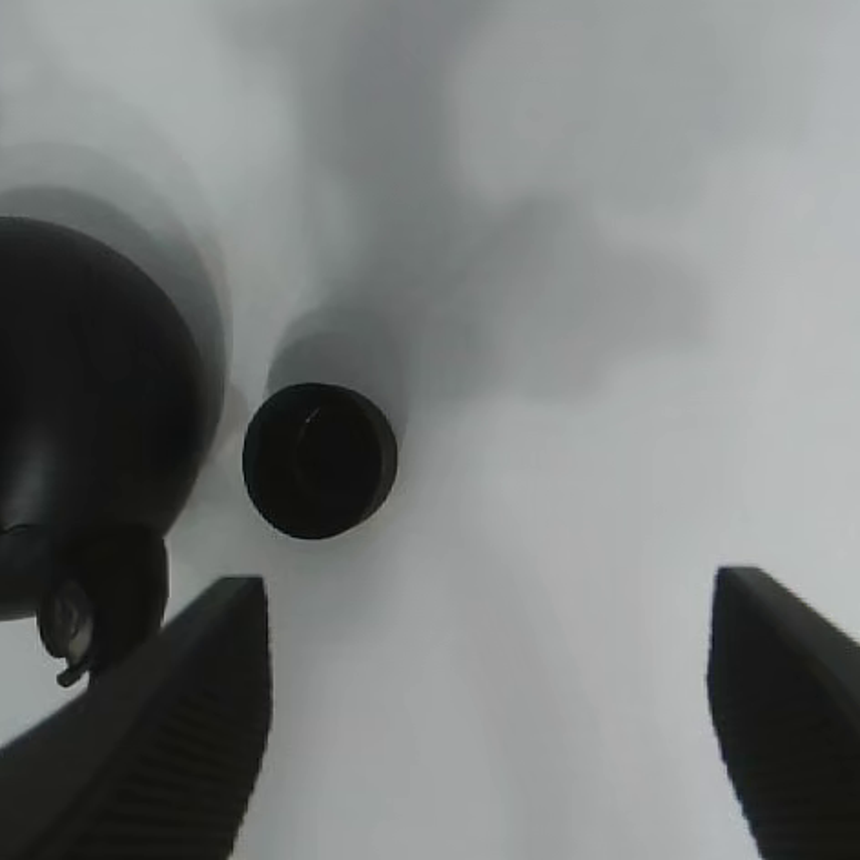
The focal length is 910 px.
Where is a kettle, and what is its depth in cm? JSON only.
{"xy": [37, 414], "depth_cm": 26.2}
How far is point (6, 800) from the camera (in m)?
0.070
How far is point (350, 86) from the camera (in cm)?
31.9
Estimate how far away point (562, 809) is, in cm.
29.6
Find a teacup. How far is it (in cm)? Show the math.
Pixel: (321, 461)
Opposite edges: (319, 383), (319, 538)
Size in pixels = 538 - 383 = 155 px
True size ≈ 5.0 cm
Distance = focal length × true size / size in pixels = 910 × 5.0 / 155 = 29.4 cm
